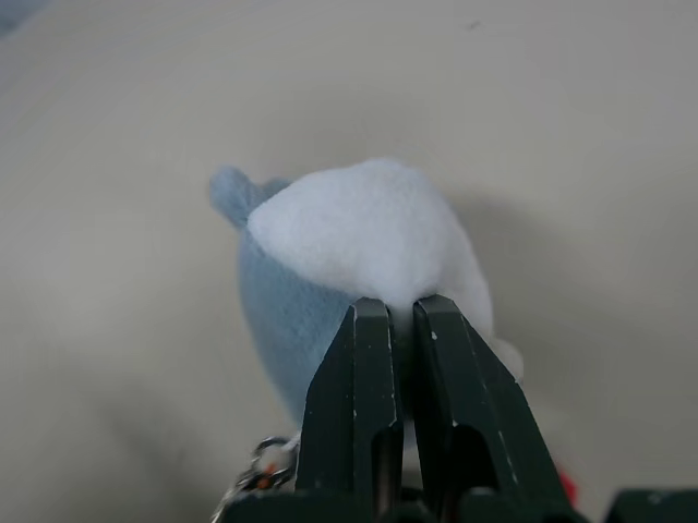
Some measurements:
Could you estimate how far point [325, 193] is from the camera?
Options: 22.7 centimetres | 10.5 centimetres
10.5 centimetres
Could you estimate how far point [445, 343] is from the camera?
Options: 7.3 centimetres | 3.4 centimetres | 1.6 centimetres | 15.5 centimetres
7.3 centimetres
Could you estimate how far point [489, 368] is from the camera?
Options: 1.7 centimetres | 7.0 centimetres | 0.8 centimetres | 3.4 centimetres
7.0 centimetres
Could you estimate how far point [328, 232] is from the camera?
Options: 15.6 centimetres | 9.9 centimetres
9.9 centimetres
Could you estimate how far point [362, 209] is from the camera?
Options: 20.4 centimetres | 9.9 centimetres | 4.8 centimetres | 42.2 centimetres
9.9 centimetres
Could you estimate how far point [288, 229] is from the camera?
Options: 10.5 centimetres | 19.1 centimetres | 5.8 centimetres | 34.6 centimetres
10.5 centimetres
